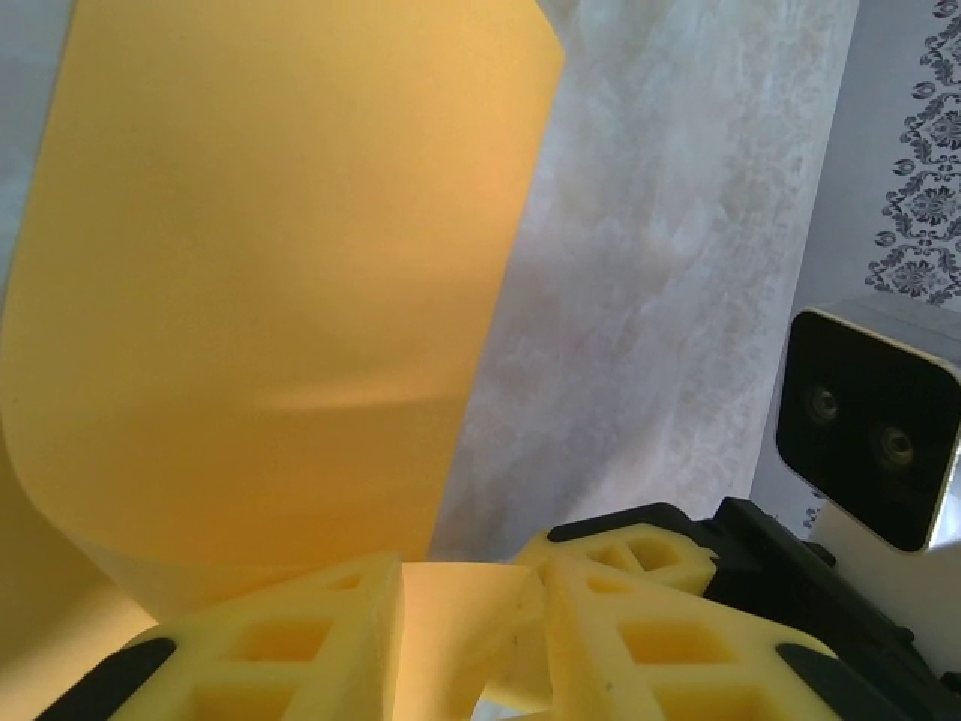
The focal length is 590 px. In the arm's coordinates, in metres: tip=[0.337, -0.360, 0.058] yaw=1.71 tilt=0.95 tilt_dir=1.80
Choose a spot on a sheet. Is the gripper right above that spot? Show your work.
Sheet: pixel (301, 301)
Going straight down, the gripper lands at: (306, 493)
Error right in the image ~ 0.003 m
Error up in the image ~ 0.038 m
Image right, in the arm's axes = (cos(yaw), sin(yaw)) = (cos(1.71), sin(1.71)) = (-0.139, 0.990)
Image up, in the arm's axes = (-sin(yaw), cos(yaw)) = (-0.990, -0.139)
Move = error right * image right + error up * image up = 0.003 * (-0.139, 0.990) + 0.038 * (-0.990, -0.139) = (-0.038, -0.002) m
New position = tip + move = (0.337, -0.360) + (-0.038, -0.002) = (0.299, -0.362) m
Distance to move = sqrt((-0.038)**2 + (-0.002)**2) = 0.038 m
Lined up (within 0.02 m)? 0.038 >= 0.02, so no
